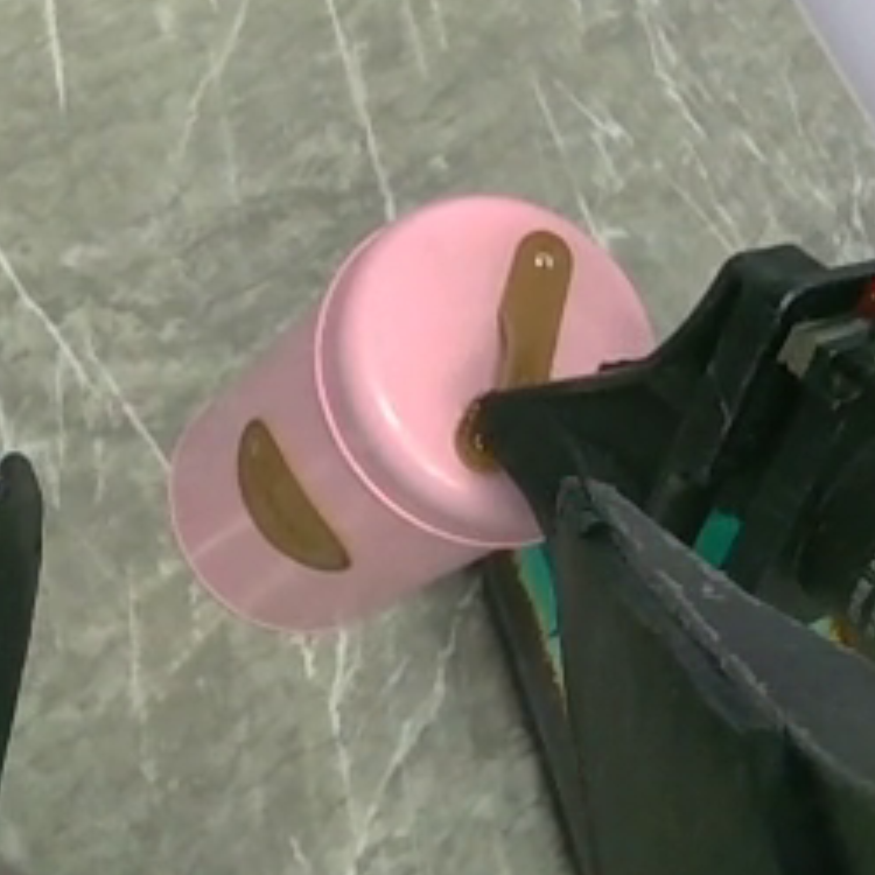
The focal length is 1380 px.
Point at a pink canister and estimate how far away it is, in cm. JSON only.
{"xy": [334, 481], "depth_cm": 42.0}
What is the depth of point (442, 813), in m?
0.531
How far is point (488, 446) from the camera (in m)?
0.379
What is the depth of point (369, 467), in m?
0.406
